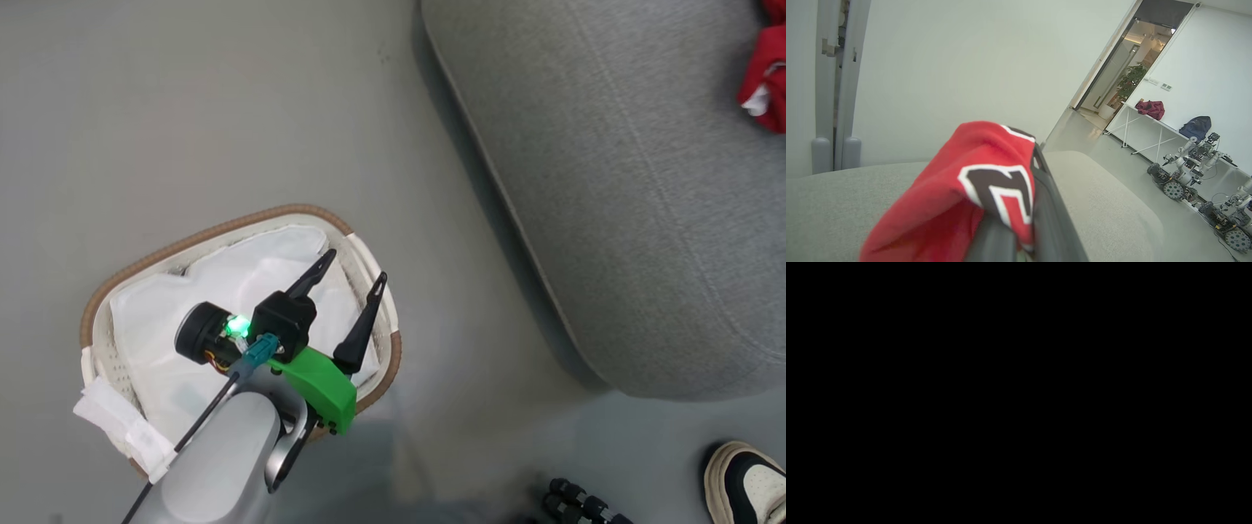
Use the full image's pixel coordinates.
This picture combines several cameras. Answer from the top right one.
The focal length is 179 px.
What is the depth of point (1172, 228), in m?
1.690
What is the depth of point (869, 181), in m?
0.303
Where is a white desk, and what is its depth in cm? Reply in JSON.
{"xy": [1173, 130], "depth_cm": 277.8}
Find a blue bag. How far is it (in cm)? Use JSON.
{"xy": [1195, 127], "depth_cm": 254.3}
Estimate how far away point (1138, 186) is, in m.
2.191
